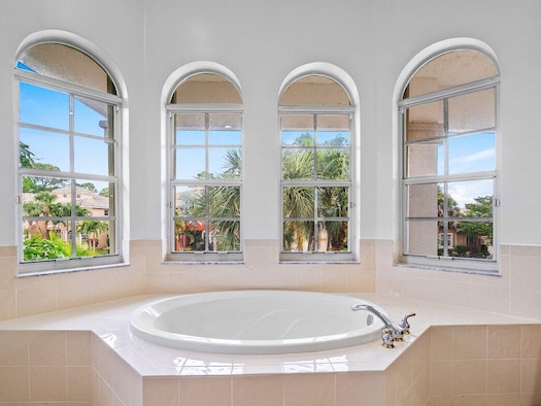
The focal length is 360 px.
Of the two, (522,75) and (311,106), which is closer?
(522,75)

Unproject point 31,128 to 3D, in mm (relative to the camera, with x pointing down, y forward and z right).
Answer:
(-467, 2255, -1495)

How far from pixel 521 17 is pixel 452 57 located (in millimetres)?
441

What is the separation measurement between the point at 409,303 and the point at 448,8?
1.97m

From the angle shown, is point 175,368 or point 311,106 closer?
point 175,368

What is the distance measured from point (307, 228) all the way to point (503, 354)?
1462mm

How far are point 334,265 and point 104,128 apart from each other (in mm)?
1987

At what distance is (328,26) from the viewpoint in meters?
2.68

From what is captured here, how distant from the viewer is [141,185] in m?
2.70

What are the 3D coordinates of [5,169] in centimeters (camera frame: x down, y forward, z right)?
(-19, 208, -153)

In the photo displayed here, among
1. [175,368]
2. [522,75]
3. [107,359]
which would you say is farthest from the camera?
[522,75]

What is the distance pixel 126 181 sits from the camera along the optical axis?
8.73 feet

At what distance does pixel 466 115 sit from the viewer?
2.42 meters

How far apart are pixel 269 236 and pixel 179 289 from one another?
780 millimetres

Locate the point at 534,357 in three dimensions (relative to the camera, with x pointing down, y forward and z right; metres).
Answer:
(0.85, 1.95, 1.45)

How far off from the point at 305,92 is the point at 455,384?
2217 millimetres

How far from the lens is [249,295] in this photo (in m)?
2.49

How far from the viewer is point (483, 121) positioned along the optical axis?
2353mm

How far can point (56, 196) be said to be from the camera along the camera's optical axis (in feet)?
7.77

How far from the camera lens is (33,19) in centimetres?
218

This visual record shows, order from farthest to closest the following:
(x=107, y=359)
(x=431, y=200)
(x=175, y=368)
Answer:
1. (x=431, y=200)
2. (x=107, y=359)
3. (x=175, y=368)

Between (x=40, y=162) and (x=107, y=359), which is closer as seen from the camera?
(x=107, y=359)

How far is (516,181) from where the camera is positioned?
2.12m
